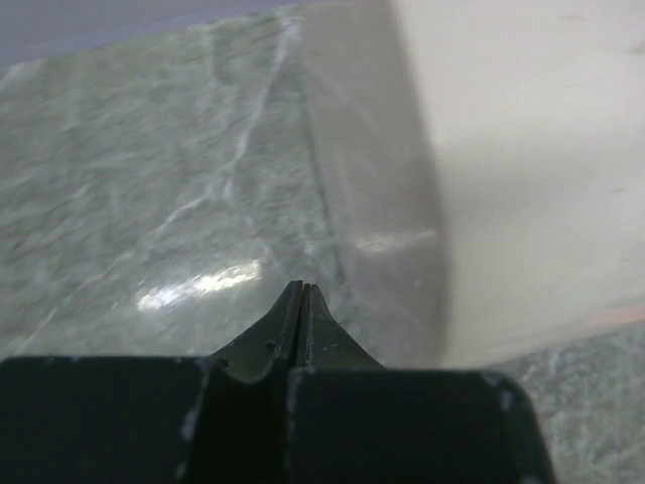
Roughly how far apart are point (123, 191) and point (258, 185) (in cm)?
11.5

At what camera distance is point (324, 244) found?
35.2 cm

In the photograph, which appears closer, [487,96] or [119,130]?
[487,96]

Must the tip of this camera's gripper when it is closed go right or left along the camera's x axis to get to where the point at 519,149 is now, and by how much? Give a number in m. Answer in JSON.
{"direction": "right", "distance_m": 0.062}

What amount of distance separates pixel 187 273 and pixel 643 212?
30.6 centimetres

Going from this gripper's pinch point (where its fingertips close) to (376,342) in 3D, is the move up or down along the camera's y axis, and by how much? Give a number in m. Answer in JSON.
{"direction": "down", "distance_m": 0.069}

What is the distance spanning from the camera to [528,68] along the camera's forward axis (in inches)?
4.31

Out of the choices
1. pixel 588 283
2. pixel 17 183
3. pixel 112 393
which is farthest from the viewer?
pixel 17 183

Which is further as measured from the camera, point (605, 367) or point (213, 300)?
point (605, 367)

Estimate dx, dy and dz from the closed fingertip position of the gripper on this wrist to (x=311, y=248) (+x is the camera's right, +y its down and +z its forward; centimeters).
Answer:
(-0.2, -1.4, 20.1)

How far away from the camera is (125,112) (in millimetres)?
340

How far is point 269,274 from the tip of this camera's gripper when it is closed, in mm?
200

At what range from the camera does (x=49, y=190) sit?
329 mm

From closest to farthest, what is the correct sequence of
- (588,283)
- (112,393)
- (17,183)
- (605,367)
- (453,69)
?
(112,393), (453,69), (588,283), (17,183), (605,367)

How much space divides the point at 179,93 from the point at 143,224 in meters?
0.120

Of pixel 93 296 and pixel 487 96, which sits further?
pixel 93 296

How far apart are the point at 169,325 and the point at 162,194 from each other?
0.112 metres

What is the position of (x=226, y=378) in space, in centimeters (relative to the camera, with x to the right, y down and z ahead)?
(-1.0, 1.4, 4.1)

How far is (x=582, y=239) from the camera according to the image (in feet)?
0.401

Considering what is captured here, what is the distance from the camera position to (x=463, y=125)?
0.108 meters

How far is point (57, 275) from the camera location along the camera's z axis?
32.5 centimetres

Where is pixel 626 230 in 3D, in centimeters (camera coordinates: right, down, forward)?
(9.5, -0.4, 12.1)

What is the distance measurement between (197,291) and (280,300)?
0.238 m

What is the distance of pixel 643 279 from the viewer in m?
0.132

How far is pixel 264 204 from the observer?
0.348 m

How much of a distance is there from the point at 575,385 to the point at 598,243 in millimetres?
322

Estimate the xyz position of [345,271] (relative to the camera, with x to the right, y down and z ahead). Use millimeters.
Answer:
(21, 24, 353)
